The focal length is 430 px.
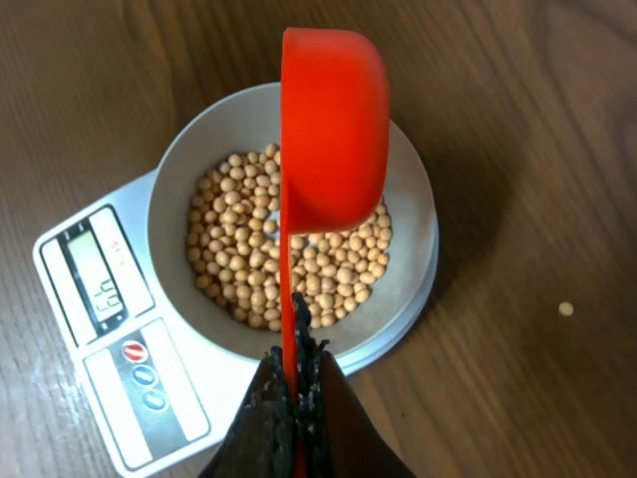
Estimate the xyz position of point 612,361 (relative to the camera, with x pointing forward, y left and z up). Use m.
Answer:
(0.246, -0.159, -0.067)

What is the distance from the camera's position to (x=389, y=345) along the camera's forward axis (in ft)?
0.75

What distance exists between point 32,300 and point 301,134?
9.32 inches

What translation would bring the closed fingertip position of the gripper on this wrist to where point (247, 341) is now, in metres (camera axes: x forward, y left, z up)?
(0.090, 0.023, -0.010)

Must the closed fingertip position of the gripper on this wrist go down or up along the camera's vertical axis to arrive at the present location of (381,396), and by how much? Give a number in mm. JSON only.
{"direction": "down", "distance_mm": 53}

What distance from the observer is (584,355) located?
0.25 m

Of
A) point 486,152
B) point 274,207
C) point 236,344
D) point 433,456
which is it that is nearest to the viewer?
point 236,344

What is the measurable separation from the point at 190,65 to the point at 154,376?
196 millimetres

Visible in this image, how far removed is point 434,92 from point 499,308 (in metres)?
0.14

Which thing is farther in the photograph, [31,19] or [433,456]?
[31,19]

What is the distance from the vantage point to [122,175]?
26.7cm

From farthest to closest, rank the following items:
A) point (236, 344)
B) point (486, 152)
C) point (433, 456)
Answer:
point (486, 152)
point (433, 456)
point (236, 344)

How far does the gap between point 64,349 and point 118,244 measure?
0.08 meters

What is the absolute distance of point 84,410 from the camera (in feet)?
0.80

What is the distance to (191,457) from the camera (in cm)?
23.8

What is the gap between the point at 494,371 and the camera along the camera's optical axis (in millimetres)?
246

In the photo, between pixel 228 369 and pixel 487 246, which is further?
pixel 487 246

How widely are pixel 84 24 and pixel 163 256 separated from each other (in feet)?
0.69

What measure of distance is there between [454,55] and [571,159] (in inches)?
3.72

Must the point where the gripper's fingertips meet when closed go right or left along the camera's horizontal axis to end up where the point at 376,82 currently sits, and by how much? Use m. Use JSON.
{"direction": "right", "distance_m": 0.023}

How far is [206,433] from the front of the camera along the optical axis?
0.22 meters

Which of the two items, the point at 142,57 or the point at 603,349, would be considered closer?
the point at 603,349

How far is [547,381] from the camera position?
0.24 m

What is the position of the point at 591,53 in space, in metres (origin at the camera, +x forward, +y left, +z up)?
(0.275, -0.166, 0.114)

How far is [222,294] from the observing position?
20.2 centimetres

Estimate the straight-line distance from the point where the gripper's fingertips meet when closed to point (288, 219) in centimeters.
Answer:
4.7

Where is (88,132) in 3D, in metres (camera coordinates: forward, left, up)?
(0.272, 0.152, 0.071)
